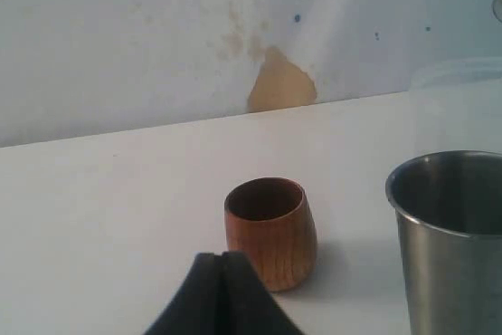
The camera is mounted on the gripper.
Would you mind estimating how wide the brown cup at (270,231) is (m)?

0.069 m

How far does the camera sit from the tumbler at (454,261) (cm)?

22.2 cm

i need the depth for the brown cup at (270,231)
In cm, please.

32.2 cm

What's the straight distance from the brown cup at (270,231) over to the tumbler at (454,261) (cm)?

12.6 cm

